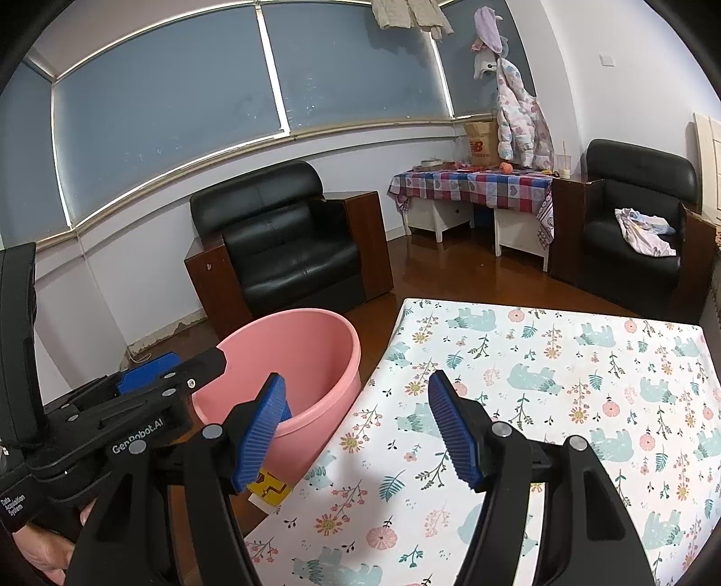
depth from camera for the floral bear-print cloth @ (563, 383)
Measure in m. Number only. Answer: 0.228
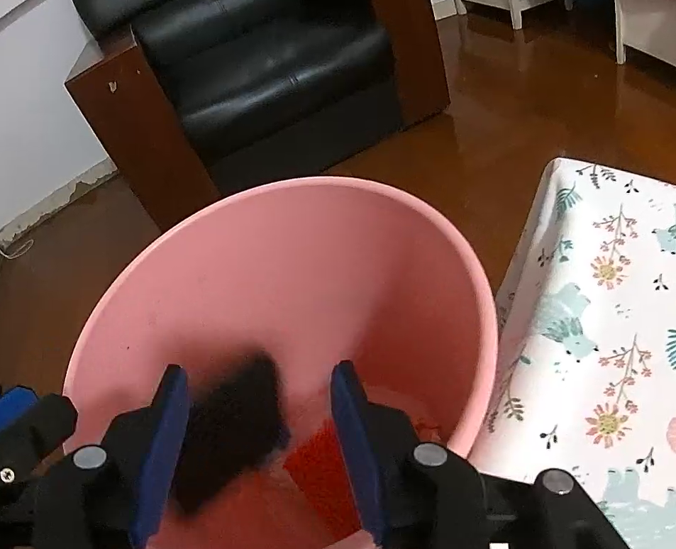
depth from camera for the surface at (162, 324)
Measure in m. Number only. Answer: 0.272
